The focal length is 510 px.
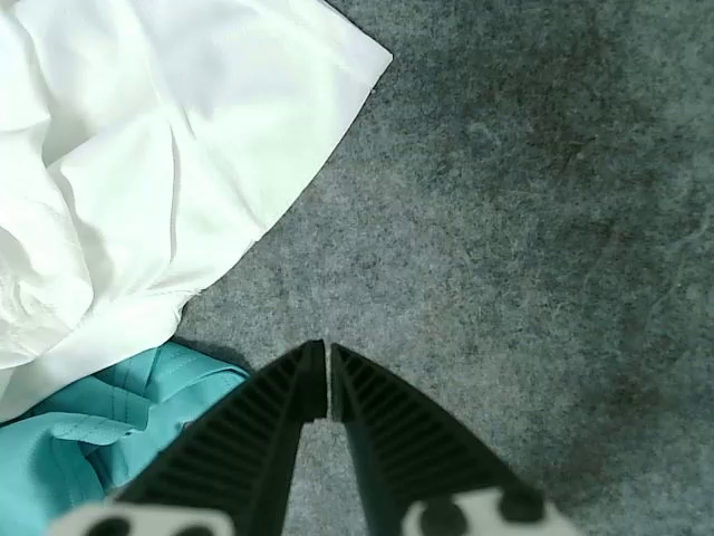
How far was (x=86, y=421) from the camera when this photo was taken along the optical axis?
197mm

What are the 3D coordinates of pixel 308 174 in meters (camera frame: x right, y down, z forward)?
(-0.017, -0.038, 0.213)

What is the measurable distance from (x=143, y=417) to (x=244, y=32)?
0.522 feet

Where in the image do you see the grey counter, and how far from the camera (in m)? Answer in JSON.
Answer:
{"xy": [537, 222], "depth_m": 0.218}

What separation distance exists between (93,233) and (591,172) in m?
0.21

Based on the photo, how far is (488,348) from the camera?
0.24m

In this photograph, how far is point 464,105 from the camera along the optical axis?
20.1 cm

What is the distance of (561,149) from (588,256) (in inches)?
1.97

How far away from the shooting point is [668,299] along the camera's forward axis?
0.755 feet

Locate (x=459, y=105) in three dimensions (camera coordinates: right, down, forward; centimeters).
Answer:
(4.3, -6.2, 20.1)

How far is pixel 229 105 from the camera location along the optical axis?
20.4 centimetres

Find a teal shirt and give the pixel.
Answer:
(77, 446)

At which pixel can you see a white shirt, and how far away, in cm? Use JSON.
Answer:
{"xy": [134, 168], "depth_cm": 21.3}

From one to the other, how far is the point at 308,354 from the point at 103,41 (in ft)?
0.50

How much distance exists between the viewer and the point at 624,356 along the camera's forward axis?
241 mm

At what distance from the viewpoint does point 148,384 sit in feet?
0.74

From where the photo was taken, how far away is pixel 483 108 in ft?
0.66
